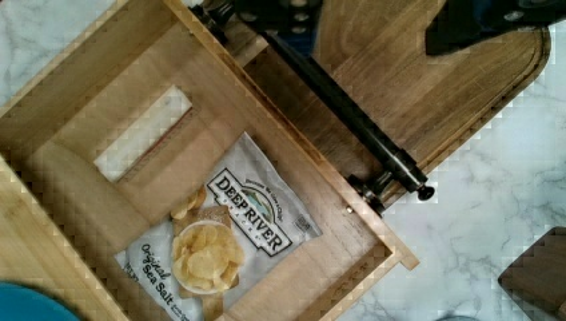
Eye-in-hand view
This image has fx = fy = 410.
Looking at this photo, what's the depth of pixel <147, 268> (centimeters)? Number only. 40.8
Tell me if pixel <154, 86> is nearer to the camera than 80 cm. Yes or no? Yes.
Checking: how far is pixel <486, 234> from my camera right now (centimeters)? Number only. 44.3
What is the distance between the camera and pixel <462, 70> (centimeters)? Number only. 44.6
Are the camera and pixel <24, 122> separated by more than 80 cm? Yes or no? No.
